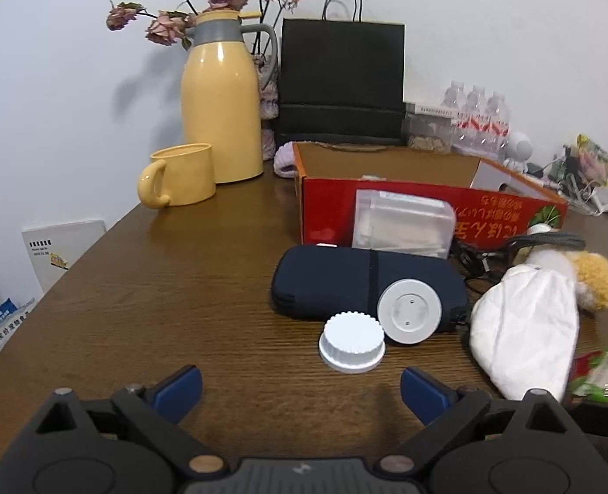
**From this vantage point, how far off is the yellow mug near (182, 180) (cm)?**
I'd say 42.2 cm.

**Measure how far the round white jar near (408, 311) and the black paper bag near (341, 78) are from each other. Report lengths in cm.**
Just about 56.1 cm.

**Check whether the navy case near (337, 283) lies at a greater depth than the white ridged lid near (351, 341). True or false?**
true

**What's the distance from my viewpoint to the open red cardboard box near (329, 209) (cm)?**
Looks like 29.0 cm.

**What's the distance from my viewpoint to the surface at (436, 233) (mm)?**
Maybe 249 mm.

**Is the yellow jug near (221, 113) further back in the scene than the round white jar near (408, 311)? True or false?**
true

